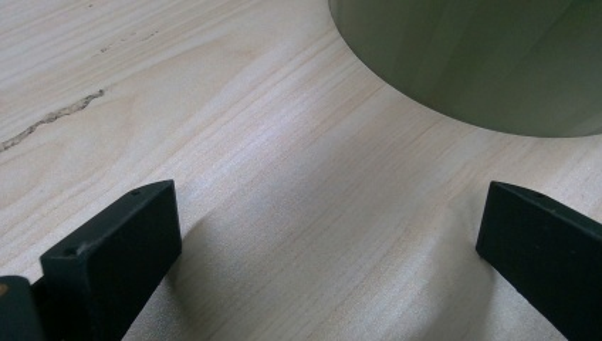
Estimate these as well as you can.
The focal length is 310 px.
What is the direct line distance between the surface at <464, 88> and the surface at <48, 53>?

roughly 6.7 in

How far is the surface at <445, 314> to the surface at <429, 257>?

roughly 0.6 in

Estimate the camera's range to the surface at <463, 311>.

roughly 3.5 in

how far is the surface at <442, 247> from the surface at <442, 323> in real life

roughly 0.9 in

